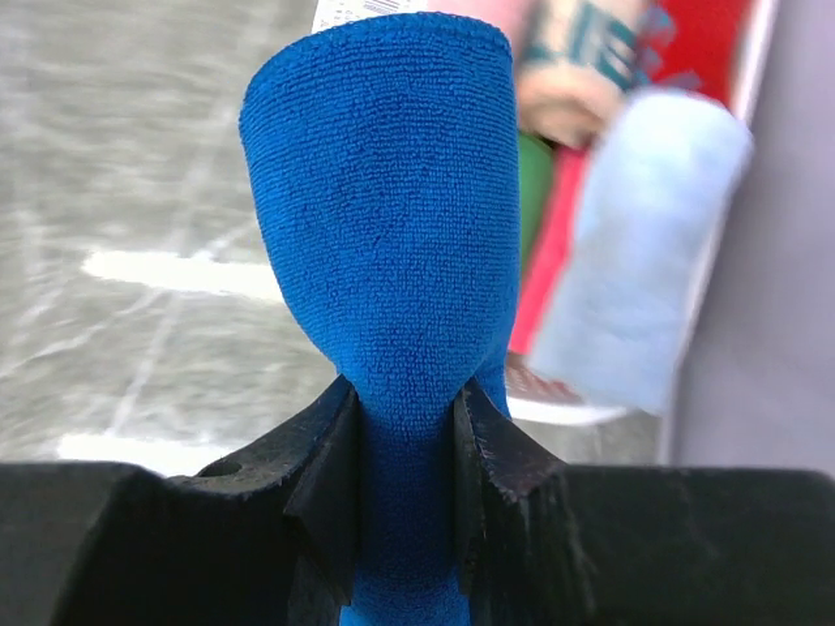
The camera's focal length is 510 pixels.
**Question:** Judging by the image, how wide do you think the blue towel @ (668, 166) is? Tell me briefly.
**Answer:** Looks like 7.0 cm.

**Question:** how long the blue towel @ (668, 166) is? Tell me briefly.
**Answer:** Looks like 17.4 cm.

